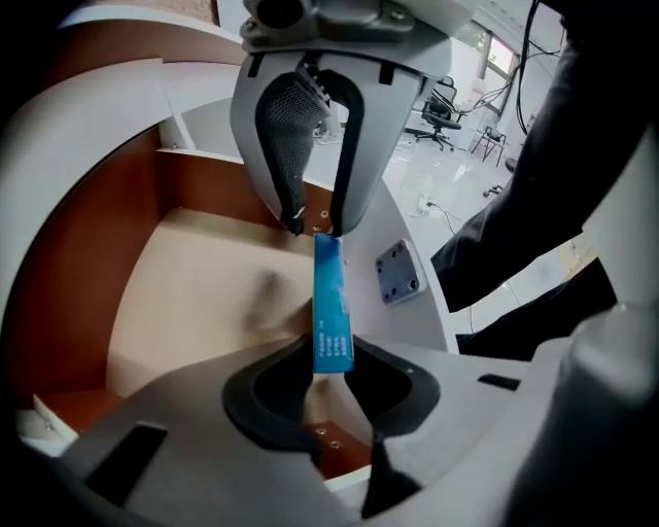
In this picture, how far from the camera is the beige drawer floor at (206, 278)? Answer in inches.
Approximately 5.5 inches.
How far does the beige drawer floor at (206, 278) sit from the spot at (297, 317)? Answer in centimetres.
Close to 10.5 centimetres.
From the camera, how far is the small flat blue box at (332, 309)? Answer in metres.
Its depth is about 0.087 metres.
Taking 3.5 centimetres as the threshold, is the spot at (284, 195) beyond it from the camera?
Yes
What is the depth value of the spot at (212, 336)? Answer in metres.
Roughly 0.119 metres from the viewpoint.
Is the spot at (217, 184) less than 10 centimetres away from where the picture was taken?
No
